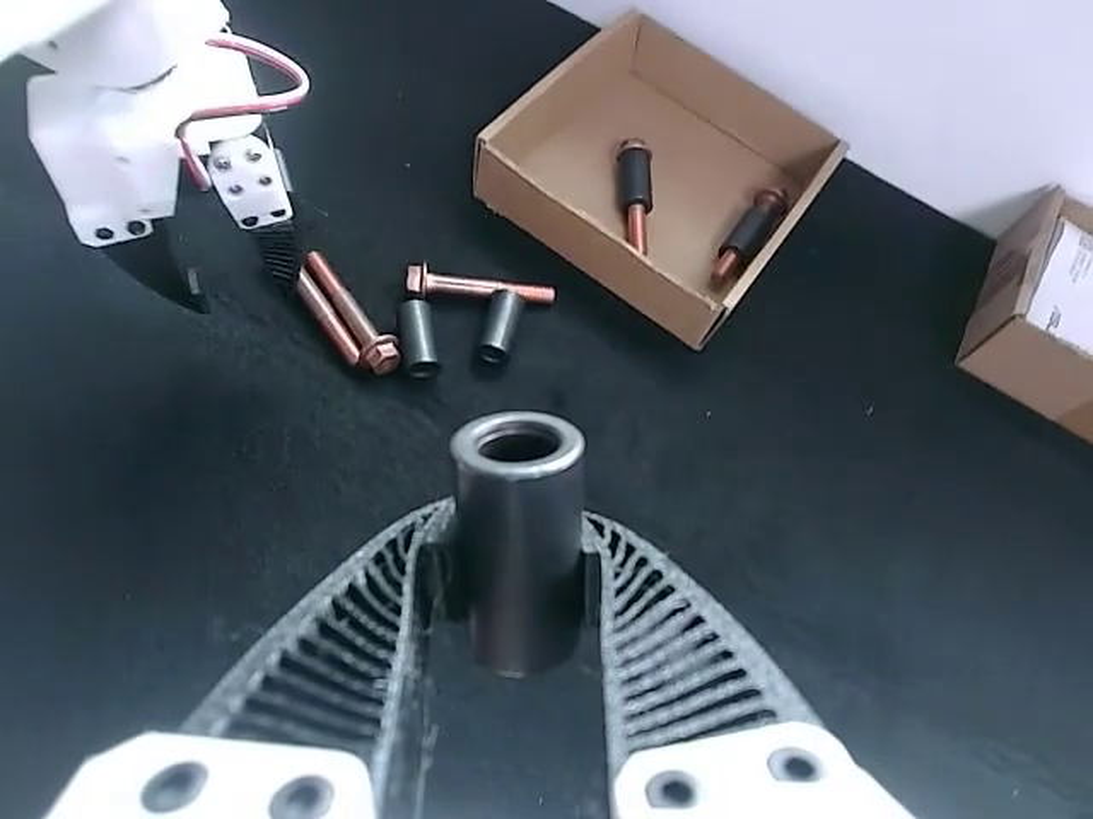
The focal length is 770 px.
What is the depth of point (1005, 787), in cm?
33.8
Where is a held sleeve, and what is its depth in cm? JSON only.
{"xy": [516, 495], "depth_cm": 11.2}
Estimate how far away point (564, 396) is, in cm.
40.6
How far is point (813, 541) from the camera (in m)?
0.384
